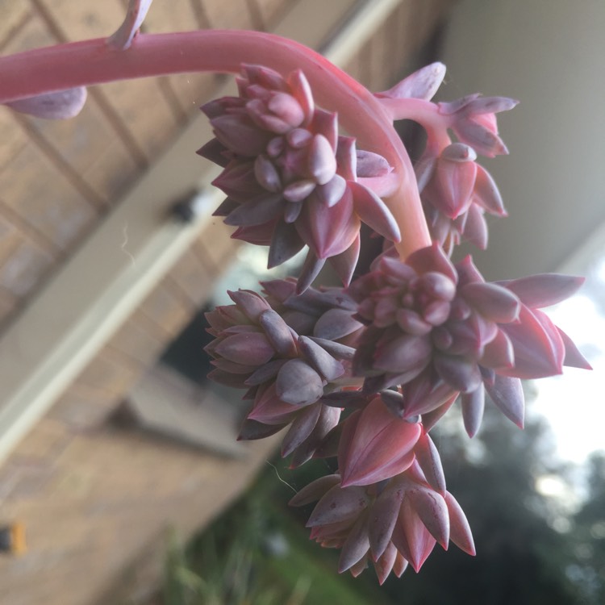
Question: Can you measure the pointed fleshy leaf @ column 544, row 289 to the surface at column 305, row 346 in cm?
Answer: 4.6 cm.

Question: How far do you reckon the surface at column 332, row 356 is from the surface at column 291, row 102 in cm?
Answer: 5.1 cm.

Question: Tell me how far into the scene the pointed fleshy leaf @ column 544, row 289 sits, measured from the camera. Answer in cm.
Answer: 15.8 cm.

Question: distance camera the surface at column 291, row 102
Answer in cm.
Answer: 15.7 cm.

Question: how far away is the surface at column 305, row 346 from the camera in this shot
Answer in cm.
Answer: 17.2 cm.

